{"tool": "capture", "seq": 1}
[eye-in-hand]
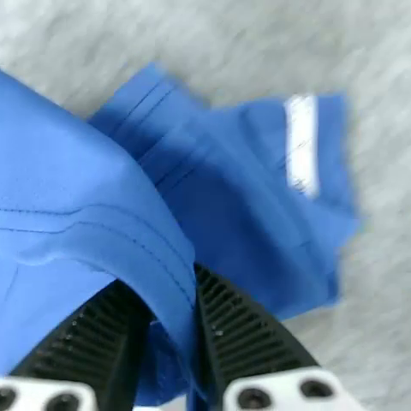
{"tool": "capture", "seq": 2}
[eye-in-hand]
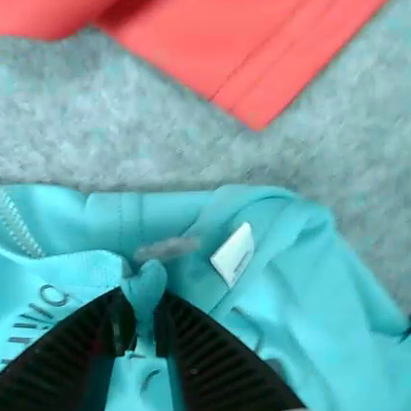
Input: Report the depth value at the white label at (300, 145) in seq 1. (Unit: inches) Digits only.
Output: 6.9
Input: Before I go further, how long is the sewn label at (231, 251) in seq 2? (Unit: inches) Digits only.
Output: 0.6
